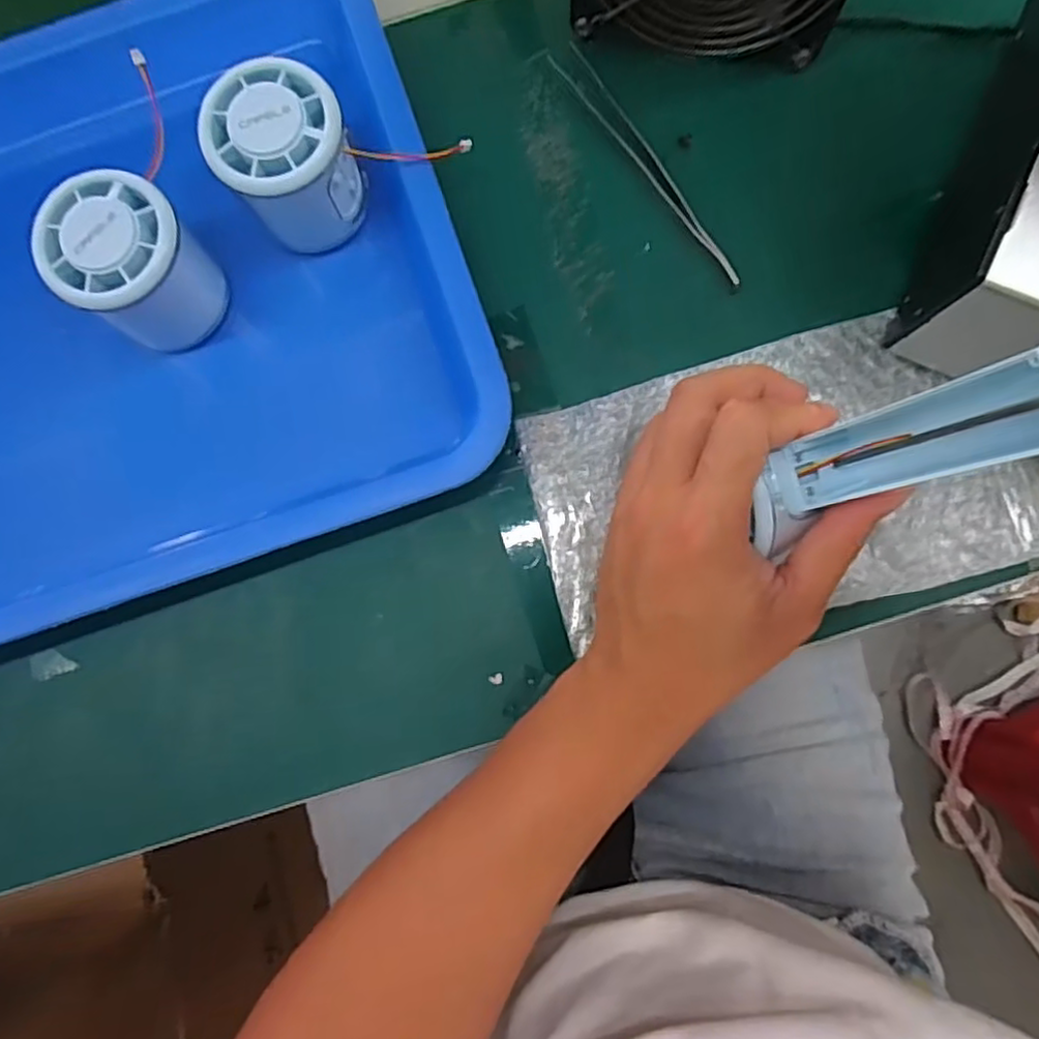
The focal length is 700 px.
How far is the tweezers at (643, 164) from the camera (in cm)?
33.1
